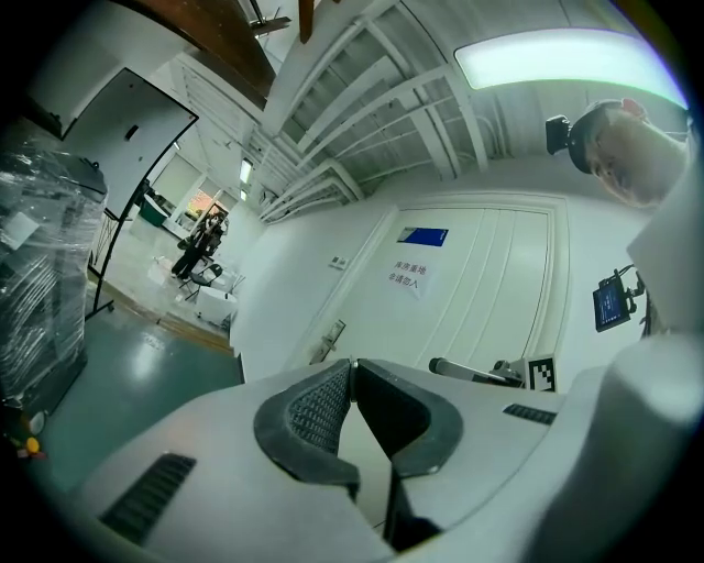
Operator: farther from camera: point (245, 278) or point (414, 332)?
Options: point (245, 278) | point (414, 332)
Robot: point (245, 278)
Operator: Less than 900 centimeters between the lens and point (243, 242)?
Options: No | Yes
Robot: Yes
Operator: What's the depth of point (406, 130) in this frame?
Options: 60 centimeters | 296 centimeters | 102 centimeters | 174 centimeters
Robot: 102 centimeters
